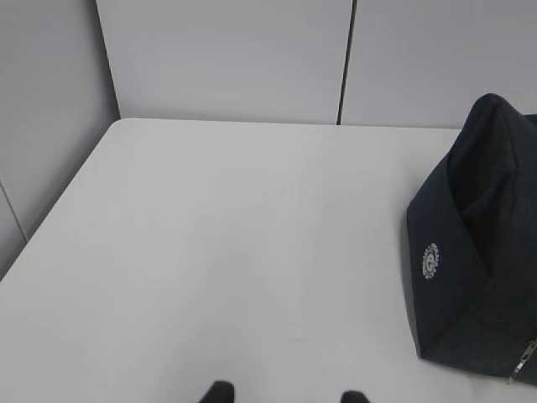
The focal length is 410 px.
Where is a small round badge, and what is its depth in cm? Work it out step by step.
Pixel: (430, 261)
Opposite edges: (430, 243), (430, 279)
Apparent size = 279 - 243 = 36 px
Real size ~ 3.7 cm
Depth = focal length * real size / apparent size = 410 * 3.7 / 36 = 42.1 cm
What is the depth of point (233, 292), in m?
0.434
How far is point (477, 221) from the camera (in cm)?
35.8
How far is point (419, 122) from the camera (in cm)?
70.6
